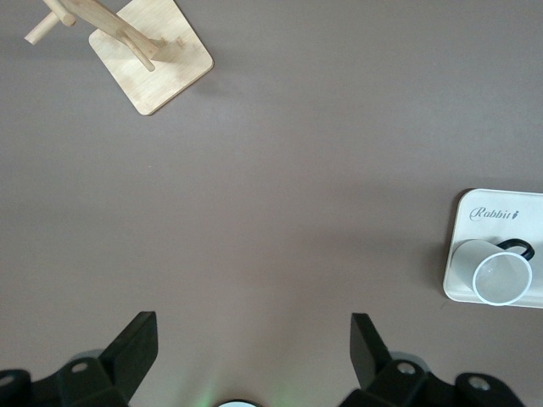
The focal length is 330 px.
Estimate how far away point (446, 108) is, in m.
0.57
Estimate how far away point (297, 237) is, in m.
0.63
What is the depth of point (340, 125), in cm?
58.4
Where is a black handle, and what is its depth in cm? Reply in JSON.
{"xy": [510, 243], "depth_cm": 58.8}
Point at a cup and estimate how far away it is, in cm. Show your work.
Pixel: (496, 273)
Opposite edges: (491, 243), (494, 304)
Size in pixels = √((494 - 491)² + (304 - 243)²) = 61 px
Physical size ≈ 10.3 cm
Depth = focal length × physical size / size in pixels = 330 × 10.3 / 61 = 55.7 cm
